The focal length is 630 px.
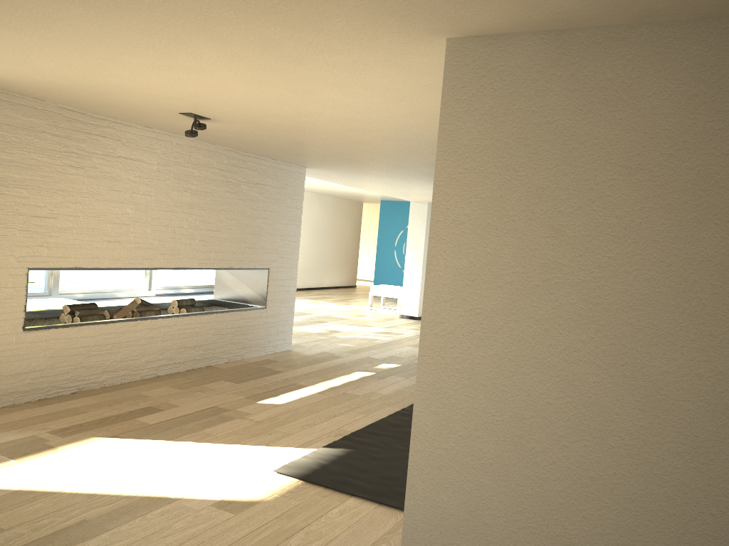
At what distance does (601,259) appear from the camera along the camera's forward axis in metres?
1.92

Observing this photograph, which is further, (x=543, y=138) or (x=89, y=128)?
(x=89, y=128)

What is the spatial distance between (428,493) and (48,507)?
1655mm

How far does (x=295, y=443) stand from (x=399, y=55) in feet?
7.75

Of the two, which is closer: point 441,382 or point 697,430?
point 697,430

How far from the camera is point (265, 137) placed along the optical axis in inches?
188

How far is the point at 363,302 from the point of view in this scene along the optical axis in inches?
496

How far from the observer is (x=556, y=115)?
6.49ft

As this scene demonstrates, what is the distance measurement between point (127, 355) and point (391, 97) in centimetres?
299

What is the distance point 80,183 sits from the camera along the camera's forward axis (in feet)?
14.1

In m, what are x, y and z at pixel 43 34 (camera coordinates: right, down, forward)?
(-1.28, -0.92, 2.53)

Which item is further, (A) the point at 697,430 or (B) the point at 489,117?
(B) the point at 489,117

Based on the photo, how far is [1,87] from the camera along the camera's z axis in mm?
3697

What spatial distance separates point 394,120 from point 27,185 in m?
2.34

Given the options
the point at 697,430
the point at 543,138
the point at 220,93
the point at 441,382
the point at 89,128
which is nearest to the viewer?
the point at 697,430

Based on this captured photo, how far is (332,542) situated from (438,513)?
64 centimetres

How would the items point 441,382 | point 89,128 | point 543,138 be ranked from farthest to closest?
point 89,128, point 441,382, point 543,138

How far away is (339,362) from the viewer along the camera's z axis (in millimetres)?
6334

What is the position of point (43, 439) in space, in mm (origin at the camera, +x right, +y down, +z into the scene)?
(-1764, 959, 3473)

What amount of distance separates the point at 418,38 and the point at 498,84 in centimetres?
34

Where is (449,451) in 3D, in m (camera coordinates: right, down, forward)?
(0.29, 0.63, 2.14)

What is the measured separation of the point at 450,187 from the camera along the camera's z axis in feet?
7.03

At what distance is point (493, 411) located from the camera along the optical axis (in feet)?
6.79
